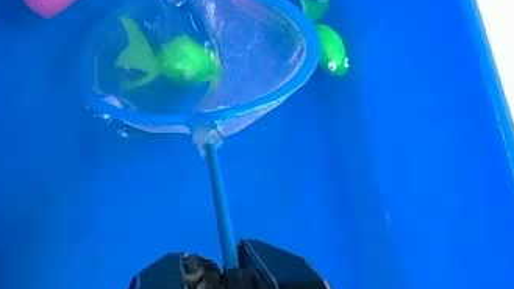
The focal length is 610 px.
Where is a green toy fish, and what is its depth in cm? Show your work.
Position in the image: (185, 61)
Edges: (121, 53), (216, 53)
Apparent span = 216 - 121 = 95 px
True span: about 3.0 cm
Distance from the camera = focal length * true span / apparent span = 610 * 3.0 / 95 = 19.3 cm
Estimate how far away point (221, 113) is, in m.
0.170
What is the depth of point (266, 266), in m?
0.079
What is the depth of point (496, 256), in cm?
20.6
